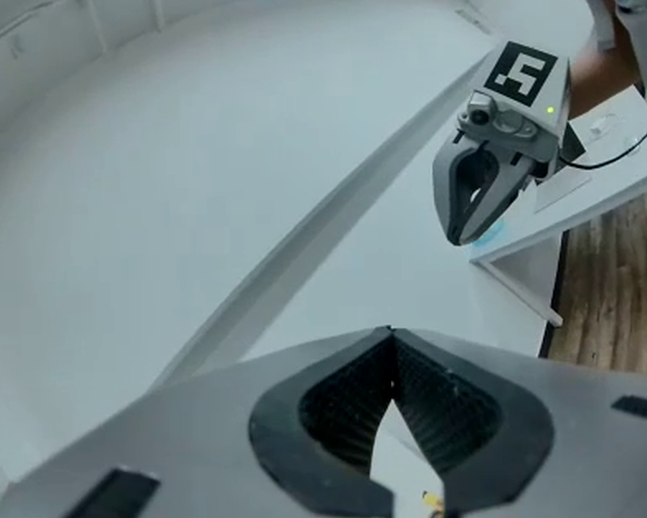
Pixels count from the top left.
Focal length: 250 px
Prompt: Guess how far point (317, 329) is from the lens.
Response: approximately 38.7 inches

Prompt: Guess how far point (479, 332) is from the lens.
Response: approximately 40.6 inches

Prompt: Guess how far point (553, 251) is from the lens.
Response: approximately 45.0 inches

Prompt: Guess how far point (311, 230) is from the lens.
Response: approximately 41.7 inches

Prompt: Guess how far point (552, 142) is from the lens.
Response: approximately 5.6 inches

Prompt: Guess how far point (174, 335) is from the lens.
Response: approximately 30.2 inches

